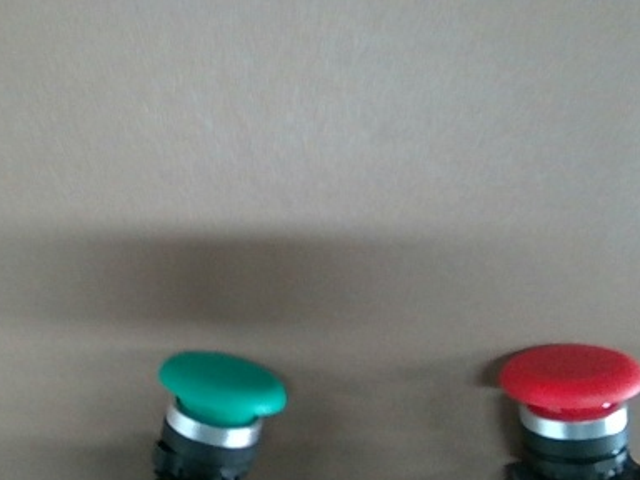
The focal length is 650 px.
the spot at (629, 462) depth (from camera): 0.203 m
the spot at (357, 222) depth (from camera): 0.206 m
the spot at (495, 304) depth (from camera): 0.212 m
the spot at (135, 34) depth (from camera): 0.195 m
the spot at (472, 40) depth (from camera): 0.204 m
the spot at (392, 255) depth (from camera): 0.208 m
